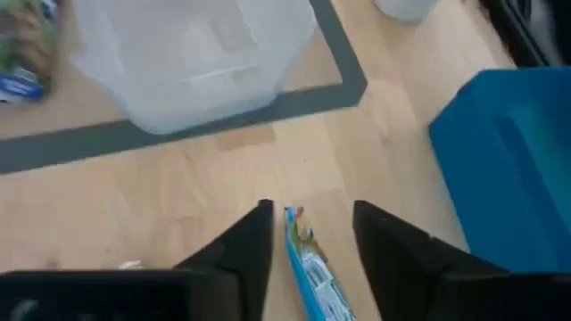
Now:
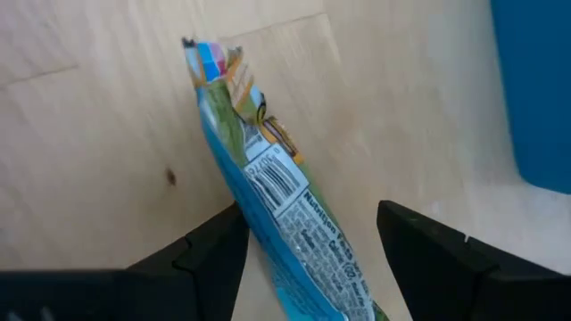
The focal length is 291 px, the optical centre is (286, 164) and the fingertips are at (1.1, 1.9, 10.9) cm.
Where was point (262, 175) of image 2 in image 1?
[312, 270]
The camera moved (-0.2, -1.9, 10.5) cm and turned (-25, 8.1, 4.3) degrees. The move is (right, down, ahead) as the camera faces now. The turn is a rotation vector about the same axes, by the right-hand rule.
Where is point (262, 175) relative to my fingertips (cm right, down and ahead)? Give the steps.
Match in image 1: (312, 270)
Lens distortion: small
Corrected for the turn = (312, 270) rotated by (25, -8.1, -4.3) degrees = (273, 138)
Parallax in y = 138 - 175 = -37 px
Pixels from centre = 138 - 164 = -26 px
Depth = (focal length · move down - pixels from centre · move ahead) / parallax = (291 · (-1.9) - (-26) · 10.5) / (-37) = (-552.9 - (-273)) / (-37) = -279.9 / (-37) = 7.6 cm
Right of the camera = (x - centre x) · depth / focal length = (262 - 286) · 7.6 / 291 = -0.6 cm
Down from the camera = (y - centre y) · depth / focal length = (175 - 164) · 7.6 / 291 = 0.3 cm
From the fingertips = (right, down, depth) - fingertips = (-0.6, 0.3, 7.6) - (1.1, 1.9, 10.9) = (-1.7, -1.6, -3.3) cm
If I closed now, would that point be between the fingertips? no
